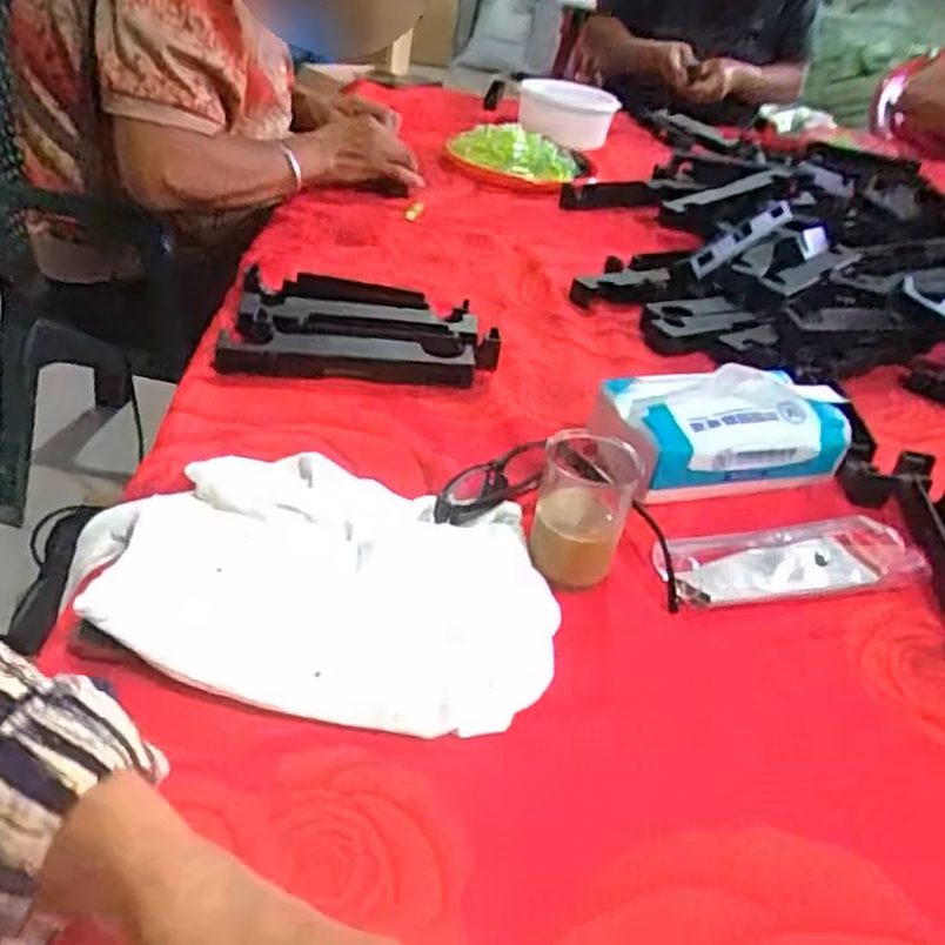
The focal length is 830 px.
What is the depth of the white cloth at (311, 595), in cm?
43.8
